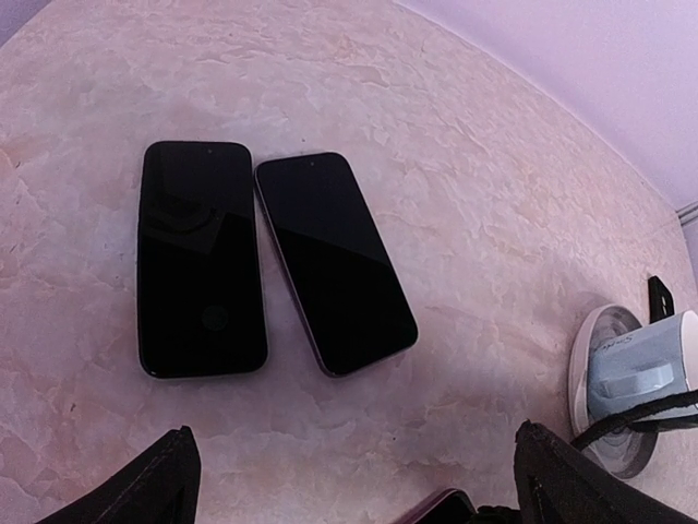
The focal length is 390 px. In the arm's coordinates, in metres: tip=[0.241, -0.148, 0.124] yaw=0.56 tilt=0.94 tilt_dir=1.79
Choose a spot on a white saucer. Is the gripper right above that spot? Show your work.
White saucer: at (624, 452)
Going straight down, the gripper lands at: (264, 435)
Offset right in the image ≈ 0.357 m
Offset up in the image ≈ -0.058 m
Image right, in the arm's axes = (cos(yaw), sin(yaw)) = (cos(0.56), sin(0.56)) = (0.847, 0.531)
Image up, in the arm's axes = (-sin(yaw), cos(yaw)) = (-0.531, 0.847)
Move = offset right * image right + offset up * image up = 0.357 * (0.847, 0.531) + (-0.058) * (-0.531, 0.847) = (0.333, 0.140) m
New position = tip + move = (0.241, -0.148) + (0.333, 0.140) = (0.574, -0.008) m
Length of the move = sqrt(0.333^2 + 0.140^2) = 0.361 m
Lined up (within 0.02 m)? 0.361 >= 0.02, so no
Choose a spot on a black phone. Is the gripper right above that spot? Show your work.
Black phone: at (202, 328)
Going straight down, the gripper lands at: (264, 435)
Offset right in the image ≈ -0.038 m
Offset up in the image ≈ 0.056 m
Image right, in the arm's axes = (cos(yaw), sin(yaw)) = (cos(0.56), sin(0.56)) = (0.847, 0.531)
Image up, in the arm's axes = (-sin(yaw), cos(yaw)) = (-0.531, 0.847)
Move = offset right * image right + offset up * image up = -0.038 * (0.847, 0.531) + 0.056 * (-0.531, 0.847) = (-0.062, 0.027) m
New position = tip + move = (0.241, -0.148) + (-0.062, 0.027) = (0.179, -0.121) m
Length of the move = sqrt((-0.062)^2 + 0.027^2) = 0.068 m
Lined up (within 0.02 m)? 0.068 >= 0.02, so no
